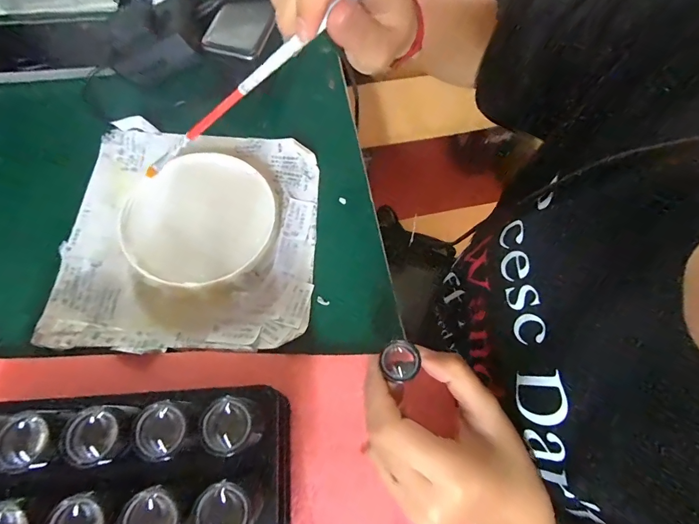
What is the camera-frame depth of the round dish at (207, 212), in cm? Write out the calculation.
Edge pixels: (118, 220), (275, 220)
Actual size across the view ~ 12.9 cm
Size in pixels = 275 - 118 = 157 px
Focal length ~ 370 px
Depth = focal length * actual size / size in pixels = 370 * 12.9 / 157 = 30.4 cm
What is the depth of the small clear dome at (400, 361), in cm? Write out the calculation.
Edge pixels: (400, 339), (400, 383)
Actual size across the view ~ 2.4 cm
Size in pixels = 383 - 339 = 44 px
Depth = focal length * actual size / size in pixels = 370 * 2.4 / 44 = 20.2 cm
